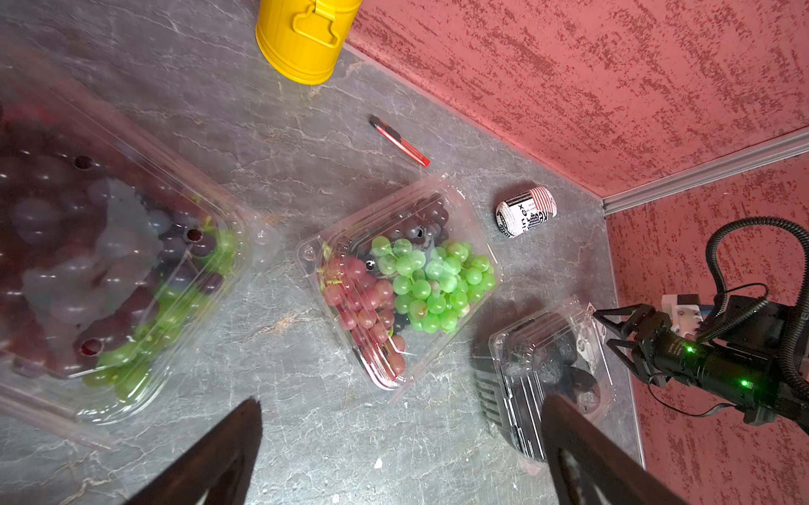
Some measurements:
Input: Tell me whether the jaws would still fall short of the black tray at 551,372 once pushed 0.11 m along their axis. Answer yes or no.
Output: yes
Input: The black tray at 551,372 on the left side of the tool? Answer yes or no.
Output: no
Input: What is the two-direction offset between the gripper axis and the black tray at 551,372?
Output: 0.190 m to the right, then 0.203 m down
